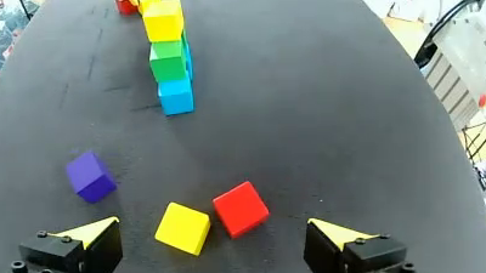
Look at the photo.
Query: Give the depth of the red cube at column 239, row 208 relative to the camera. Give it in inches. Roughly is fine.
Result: 7 inches
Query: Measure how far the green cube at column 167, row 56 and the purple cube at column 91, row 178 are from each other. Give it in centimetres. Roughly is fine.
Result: 13 centimetres
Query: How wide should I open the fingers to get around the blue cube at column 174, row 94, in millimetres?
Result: 30 millimetres
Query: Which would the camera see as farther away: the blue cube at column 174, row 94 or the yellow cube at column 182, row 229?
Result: the blue cube
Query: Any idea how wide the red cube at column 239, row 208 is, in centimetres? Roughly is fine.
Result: 3 centimetres
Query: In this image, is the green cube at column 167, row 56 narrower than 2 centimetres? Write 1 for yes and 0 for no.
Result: 0
